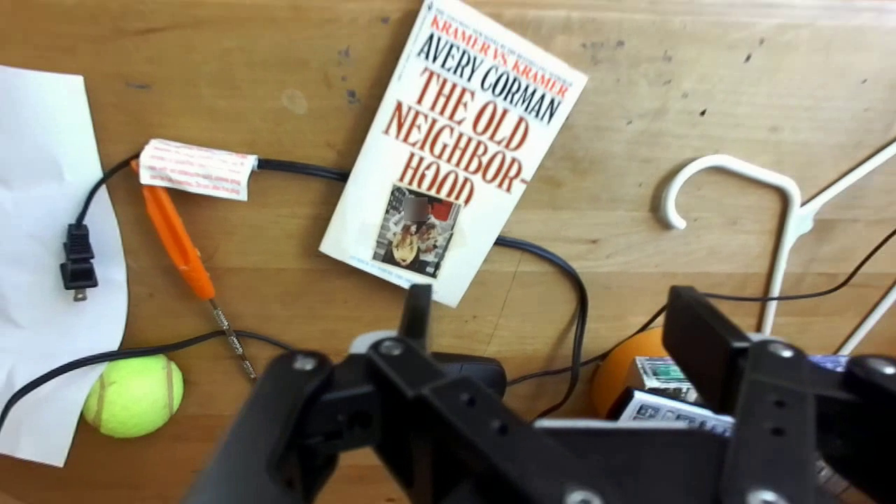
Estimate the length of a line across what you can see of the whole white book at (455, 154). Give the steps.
Real span ≈ 18.1 cm
Opposite edges: (399, 285), (510, 30)
Span in the image = sqrt((510 - 399)^2 + (285 - 30)^2) = 278 px
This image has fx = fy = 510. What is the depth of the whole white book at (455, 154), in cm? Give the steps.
Depth = focal length * real span / span in the image = 510 * 18.1 / 278 = 33.2 cm
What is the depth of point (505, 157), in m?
0.332
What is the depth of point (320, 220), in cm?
36.6
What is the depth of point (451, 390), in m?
0.096
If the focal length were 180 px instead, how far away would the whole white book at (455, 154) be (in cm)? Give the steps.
Depth = focal length * real span / span in the image = 180 * 18.1 / 278 = 11.7 cm
